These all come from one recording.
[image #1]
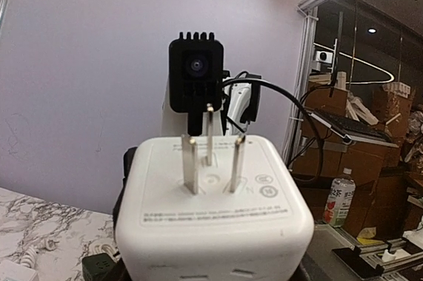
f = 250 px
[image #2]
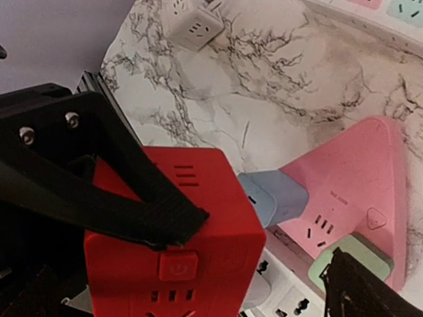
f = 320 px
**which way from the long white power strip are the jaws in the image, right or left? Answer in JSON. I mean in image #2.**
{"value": "left"}

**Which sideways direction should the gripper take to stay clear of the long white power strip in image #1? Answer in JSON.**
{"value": "right"}

